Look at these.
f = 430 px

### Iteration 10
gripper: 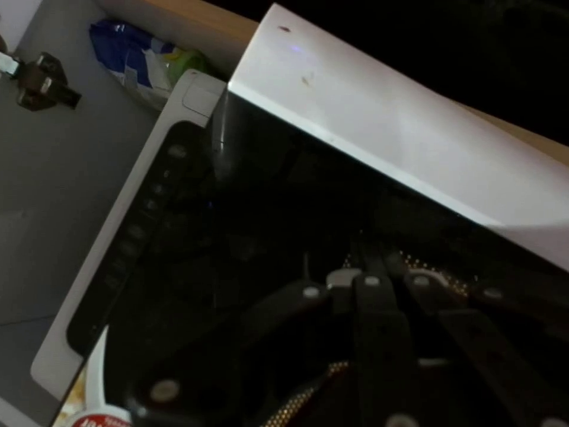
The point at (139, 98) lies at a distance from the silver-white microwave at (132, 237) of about 17.9 cm.

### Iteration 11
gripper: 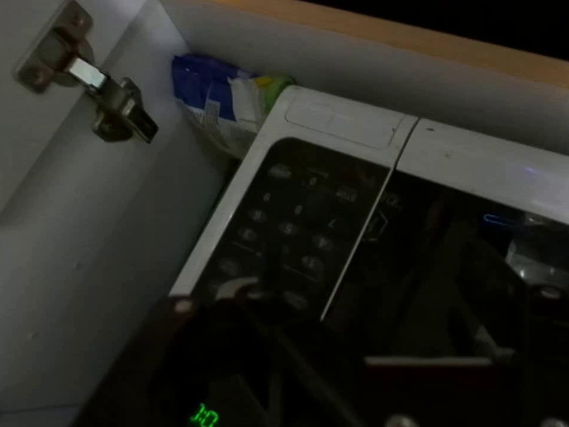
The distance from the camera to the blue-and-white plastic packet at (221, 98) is 36.2 cm.

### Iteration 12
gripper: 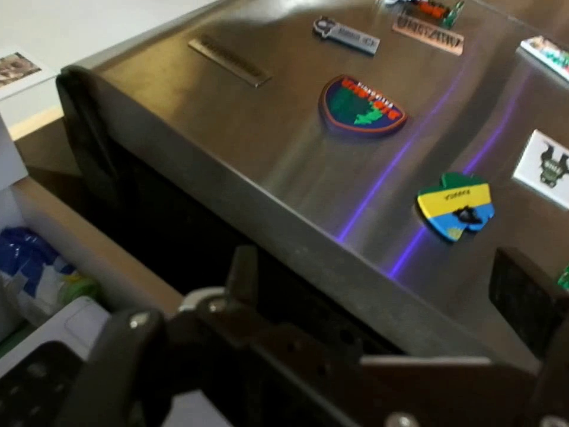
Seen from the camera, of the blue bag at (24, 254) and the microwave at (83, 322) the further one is the blue bag.
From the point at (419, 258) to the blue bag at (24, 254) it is 37.4 cm.
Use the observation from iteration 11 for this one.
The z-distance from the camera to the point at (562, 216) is 22.8 cm.
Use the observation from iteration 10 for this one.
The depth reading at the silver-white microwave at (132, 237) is 33.3 cm.
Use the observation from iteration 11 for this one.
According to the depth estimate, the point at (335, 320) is 24.0 cm from the camera.
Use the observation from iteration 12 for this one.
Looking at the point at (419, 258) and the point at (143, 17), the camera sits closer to the point at (419, 258).
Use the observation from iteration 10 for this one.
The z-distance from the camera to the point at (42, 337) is 47.1 cm.
